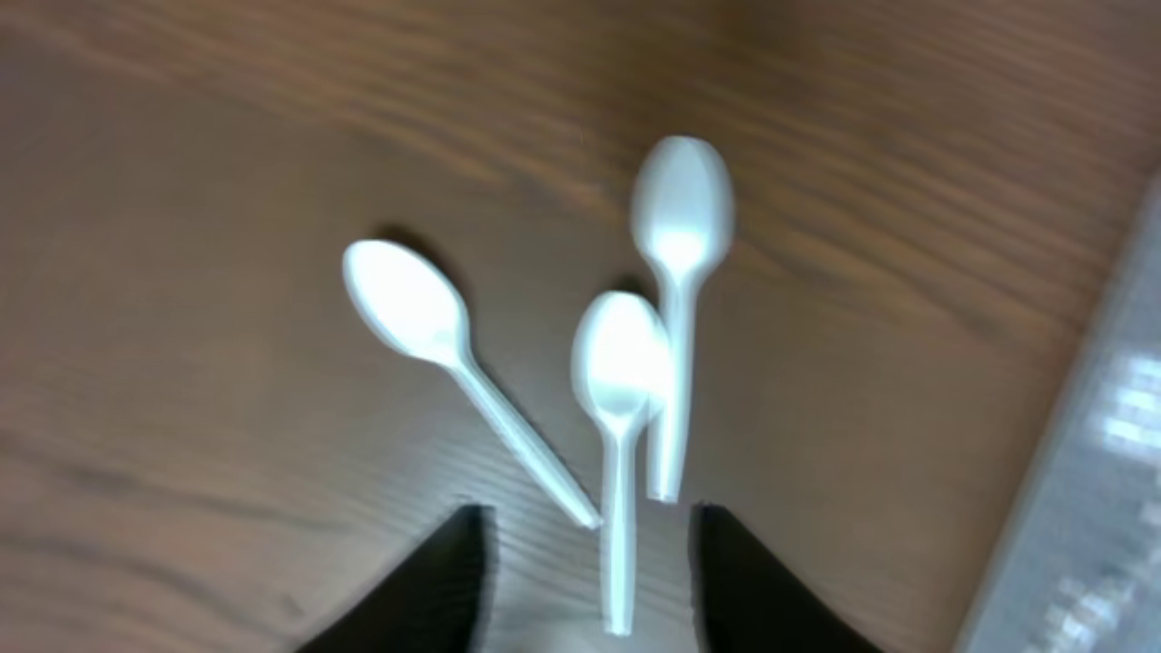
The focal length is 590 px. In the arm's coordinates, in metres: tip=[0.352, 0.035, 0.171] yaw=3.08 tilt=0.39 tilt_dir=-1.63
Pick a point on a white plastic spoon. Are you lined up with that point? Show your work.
White plastic spoon: at (619, 345)
Spot straight below the gripper: (582, 376)
Offset right in the picture ≈ 0.017 m
Offset up in the picture ≈ 0.015 m
Picture right, in the arm's axes = (cos(yaw), sin(yaw)) = (cos(3.08), sin(3.08)) = (-0.998, 0.062)
Picture up, in the arm's axes = (-sin(yaw), cos(yaw)) = (-0.062, -0.998)
Move = offset right · picture right + offset up · picture up = 0.017 · (-0.998, 0.062) + 0.015 · (-0.062, -0.998) = (-0.018, -0.014) m
Target = tip + move = (0.352, 0.035) + (-0.018, -0.014) = (0.334, 0.021) m
Length of the move = √((-0.018)² + (-0.014)²) = 0.023 m
Lined up (within 0.02 m)? 0.023 ≥ 0.02, so no
